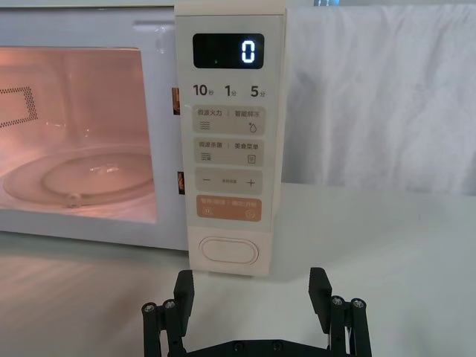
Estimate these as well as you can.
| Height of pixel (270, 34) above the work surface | 229 mm |
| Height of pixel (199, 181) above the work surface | 111 mm |
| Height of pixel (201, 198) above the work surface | 95 mm |
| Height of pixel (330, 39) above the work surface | 239 mm |
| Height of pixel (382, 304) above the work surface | 0 mm |
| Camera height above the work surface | 217 mm |
